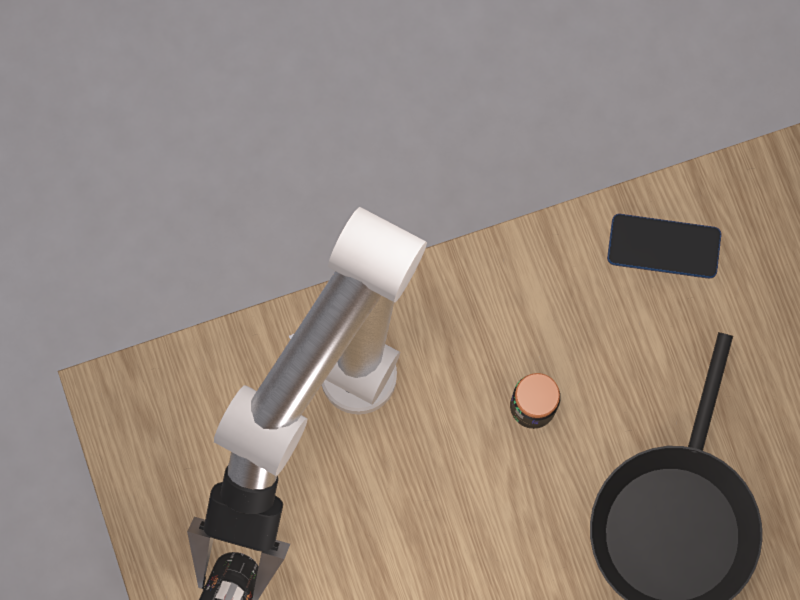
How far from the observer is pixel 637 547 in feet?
9.358

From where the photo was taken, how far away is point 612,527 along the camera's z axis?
9.377 ft

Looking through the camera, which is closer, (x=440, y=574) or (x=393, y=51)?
(x=440, y=574)

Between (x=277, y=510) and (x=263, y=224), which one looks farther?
(x=263, y=224)

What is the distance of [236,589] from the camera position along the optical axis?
269.2 centimetres

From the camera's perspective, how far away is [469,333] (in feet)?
9.589

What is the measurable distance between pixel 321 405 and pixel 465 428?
208 mm

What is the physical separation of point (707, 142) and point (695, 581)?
1.212 meters

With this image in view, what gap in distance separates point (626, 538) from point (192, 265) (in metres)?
1.220

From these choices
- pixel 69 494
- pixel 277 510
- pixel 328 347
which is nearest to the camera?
pixel 328 347

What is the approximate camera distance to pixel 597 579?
284.6 cm

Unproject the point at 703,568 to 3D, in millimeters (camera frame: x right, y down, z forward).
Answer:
(425, 376, 2846)

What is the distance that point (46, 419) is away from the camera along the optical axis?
3.704 metres

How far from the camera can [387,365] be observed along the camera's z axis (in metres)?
2.760

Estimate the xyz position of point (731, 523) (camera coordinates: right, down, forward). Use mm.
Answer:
(466, 314, 2860)

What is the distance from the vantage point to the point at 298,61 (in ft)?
12.653

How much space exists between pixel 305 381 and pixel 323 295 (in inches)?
4.58

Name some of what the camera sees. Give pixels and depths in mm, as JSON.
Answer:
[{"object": "phone", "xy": [664, 246], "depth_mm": 2943}, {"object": "jar", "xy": [535, 400], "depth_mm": 2803}]
